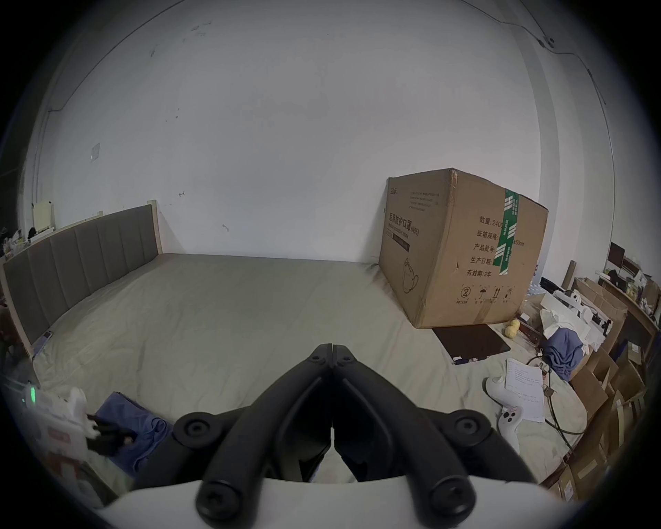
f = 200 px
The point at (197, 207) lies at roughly 1002 mm from the camera.
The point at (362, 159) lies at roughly 944 mm from the camera.
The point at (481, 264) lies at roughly 494 mm from the camera.
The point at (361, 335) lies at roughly 541 mm from the camera.
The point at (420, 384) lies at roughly 369 mm from the camera.
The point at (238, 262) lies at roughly 989 mm from the camera.
